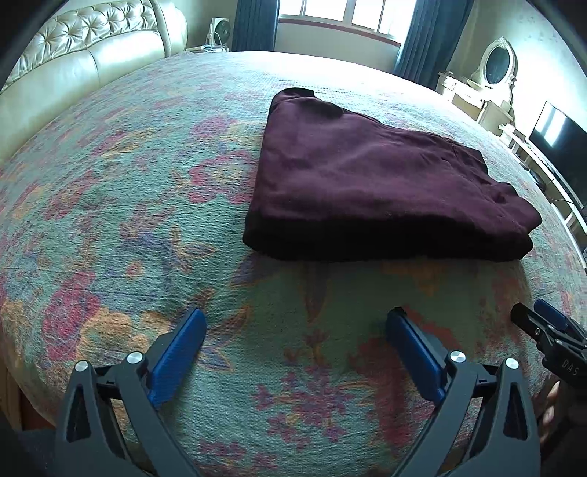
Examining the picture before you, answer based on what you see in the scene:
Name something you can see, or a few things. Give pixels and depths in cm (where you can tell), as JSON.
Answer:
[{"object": "TV", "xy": [557, 135]}, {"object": "floral bedspread", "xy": [146, 219], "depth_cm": 13.1}, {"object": "cream tufted headboard", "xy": [73, 80]}, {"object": "oval mirror", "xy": [495, 66]}]

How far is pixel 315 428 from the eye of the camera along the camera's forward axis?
75 millimetres

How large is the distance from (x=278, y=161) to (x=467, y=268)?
16.6 centimetres

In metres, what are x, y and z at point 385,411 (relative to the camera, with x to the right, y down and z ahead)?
(0.043, 0.078, 0.081)

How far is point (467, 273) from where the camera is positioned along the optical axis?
0.455 feet

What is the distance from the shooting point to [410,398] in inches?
3.34

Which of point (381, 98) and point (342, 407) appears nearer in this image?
point (342, 407)

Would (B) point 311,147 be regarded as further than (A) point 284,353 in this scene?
Yes

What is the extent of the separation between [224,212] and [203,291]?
5.7 centimetres

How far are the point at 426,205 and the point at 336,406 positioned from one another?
123mm

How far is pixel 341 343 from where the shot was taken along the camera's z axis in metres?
0.101

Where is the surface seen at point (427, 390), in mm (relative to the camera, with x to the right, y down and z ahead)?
(50, 54, 62)

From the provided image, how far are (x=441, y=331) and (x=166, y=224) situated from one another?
18.7cm

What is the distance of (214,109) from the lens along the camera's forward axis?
0.860 ft

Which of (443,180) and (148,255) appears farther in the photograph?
(443,180)

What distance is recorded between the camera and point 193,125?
0.735ft

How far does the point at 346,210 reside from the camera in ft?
0.386

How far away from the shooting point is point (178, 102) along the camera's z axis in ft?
0.942
